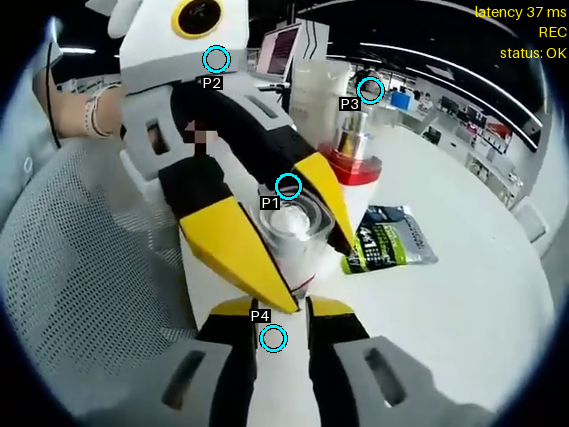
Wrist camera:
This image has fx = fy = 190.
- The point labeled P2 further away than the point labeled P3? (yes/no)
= No
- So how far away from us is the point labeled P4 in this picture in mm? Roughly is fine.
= 134
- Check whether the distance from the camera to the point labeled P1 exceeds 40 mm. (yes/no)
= Yes
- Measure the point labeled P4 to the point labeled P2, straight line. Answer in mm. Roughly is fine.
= 208
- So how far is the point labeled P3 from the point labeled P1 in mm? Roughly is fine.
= 4307
